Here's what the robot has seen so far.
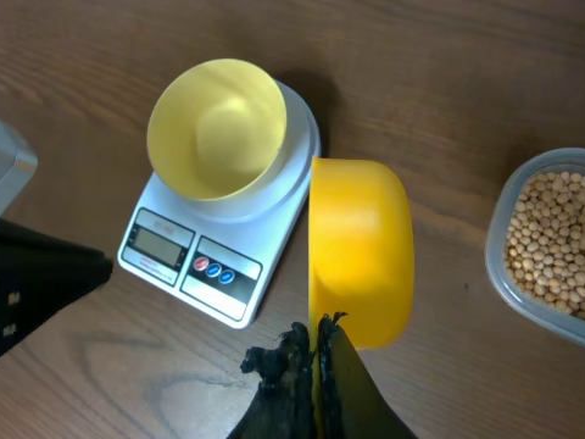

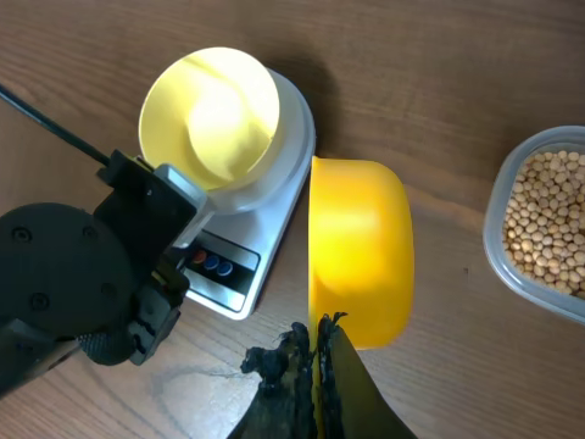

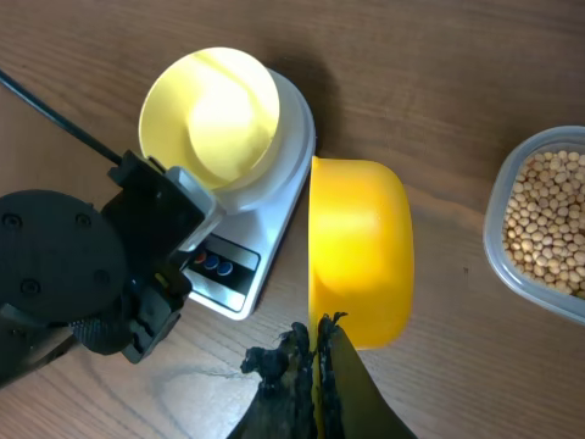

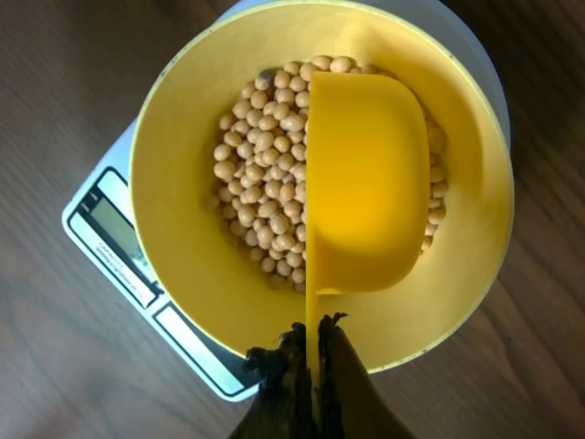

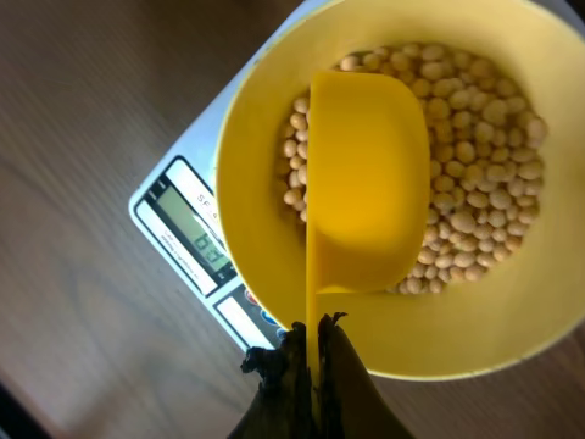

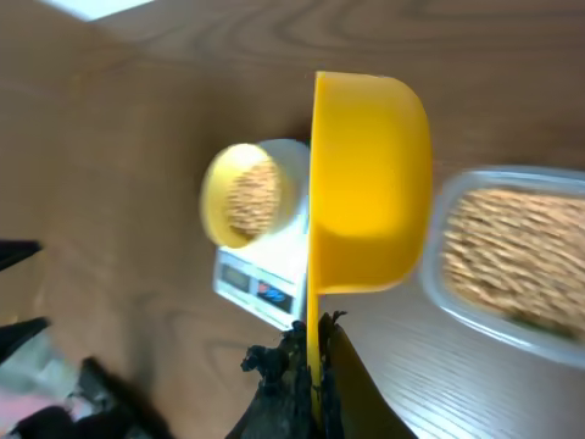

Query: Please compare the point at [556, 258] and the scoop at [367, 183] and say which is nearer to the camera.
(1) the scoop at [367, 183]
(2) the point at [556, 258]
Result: 1
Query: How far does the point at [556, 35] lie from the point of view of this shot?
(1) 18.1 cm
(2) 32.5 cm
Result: 2
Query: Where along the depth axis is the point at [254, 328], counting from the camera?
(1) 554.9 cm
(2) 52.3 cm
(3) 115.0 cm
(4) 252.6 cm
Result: 2
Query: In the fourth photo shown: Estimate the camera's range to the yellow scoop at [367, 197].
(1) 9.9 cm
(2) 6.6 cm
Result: 1
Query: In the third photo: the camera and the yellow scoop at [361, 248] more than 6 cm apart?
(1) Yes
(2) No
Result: 1
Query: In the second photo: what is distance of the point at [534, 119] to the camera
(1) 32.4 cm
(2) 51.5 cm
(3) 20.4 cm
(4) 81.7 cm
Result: 1
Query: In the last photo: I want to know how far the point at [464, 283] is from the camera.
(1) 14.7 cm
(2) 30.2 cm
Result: 2
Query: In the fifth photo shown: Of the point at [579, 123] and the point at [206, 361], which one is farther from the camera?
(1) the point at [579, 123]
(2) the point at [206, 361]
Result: 2
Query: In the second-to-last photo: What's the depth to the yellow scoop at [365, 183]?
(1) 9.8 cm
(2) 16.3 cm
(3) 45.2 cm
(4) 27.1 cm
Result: 1
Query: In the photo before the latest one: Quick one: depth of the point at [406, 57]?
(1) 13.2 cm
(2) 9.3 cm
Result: 1
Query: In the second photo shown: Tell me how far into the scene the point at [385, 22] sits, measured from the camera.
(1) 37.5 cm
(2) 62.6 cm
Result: 1
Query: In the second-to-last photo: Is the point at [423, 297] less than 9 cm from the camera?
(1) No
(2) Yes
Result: 1
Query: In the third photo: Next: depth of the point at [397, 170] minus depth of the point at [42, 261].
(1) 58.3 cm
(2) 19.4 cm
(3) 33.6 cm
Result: 2
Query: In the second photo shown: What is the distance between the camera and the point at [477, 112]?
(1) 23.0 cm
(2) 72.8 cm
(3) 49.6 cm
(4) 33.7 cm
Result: 4
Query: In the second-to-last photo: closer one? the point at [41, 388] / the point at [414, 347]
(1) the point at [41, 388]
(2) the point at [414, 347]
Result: 2
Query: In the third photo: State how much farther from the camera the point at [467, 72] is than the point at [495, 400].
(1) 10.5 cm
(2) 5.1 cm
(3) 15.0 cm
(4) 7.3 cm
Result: 2
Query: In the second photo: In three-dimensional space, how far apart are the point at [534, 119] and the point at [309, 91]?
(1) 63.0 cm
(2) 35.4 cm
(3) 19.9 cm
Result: 3
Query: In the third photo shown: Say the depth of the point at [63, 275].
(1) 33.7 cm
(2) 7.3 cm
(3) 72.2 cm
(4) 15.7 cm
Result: 4
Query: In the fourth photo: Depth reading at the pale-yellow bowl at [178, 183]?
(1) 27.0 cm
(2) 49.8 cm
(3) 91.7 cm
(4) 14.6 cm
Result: 4
